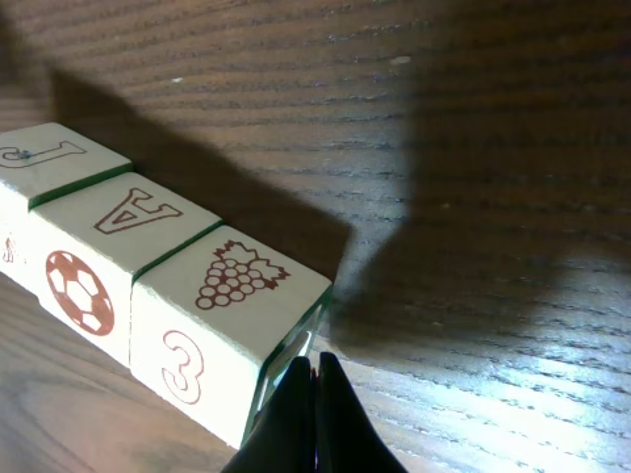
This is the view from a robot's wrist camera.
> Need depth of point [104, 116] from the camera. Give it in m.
0.108 m
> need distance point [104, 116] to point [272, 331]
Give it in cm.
7.3 cm
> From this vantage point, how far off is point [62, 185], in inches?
3.7 in
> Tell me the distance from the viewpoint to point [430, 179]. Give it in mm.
77 mm
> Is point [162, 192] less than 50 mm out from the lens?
No
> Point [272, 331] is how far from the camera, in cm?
7.9 cm
